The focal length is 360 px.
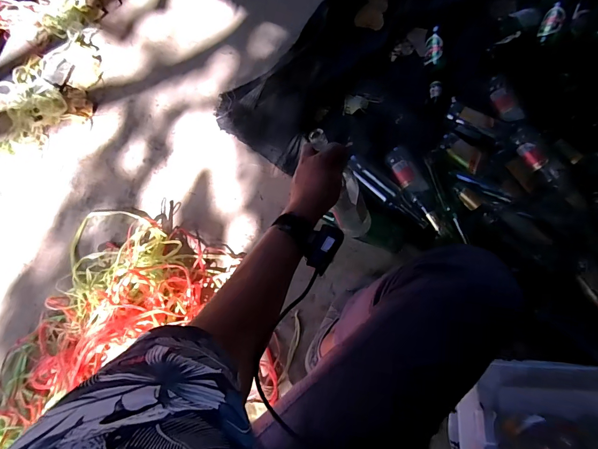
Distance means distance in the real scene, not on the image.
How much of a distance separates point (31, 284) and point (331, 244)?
942 millimetres

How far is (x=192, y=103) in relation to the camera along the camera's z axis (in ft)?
3.841

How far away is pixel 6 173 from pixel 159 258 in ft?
2.209

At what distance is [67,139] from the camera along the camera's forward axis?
116.1 cm

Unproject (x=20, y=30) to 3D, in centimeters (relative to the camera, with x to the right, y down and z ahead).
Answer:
(-101.1, -70.5, 130.0)

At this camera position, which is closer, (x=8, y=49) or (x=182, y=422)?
(x=182, y=422)

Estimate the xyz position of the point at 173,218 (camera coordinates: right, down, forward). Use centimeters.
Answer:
(-36.3, -1.6, 102.9)

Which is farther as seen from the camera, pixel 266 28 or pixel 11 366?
pixel 266 28

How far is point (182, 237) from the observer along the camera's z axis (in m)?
0.997

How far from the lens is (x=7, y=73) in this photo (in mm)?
1225

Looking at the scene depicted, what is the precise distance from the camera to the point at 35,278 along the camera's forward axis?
999mm

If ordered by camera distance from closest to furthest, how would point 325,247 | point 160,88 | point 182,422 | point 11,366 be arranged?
point 182,422, point 325,247, point 11,366, point 160,88

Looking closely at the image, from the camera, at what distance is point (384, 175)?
100.6 cm

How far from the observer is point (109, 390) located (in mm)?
224

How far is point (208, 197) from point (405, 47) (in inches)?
31.17

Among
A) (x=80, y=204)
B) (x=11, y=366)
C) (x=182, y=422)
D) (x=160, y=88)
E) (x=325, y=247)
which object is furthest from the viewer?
(x=160, y=88)

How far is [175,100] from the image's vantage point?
1177 millimetres

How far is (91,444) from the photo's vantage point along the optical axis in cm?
16.9

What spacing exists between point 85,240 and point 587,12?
1.634m

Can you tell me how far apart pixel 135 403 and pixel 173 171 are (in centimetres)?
96.1

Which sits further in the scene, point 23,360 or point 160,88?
point 160,88

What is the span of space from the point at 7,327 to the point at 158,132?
2.255 feet

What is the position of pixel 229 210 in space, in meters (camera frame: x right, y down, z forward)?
(-0.199, -0.040, 1.020)
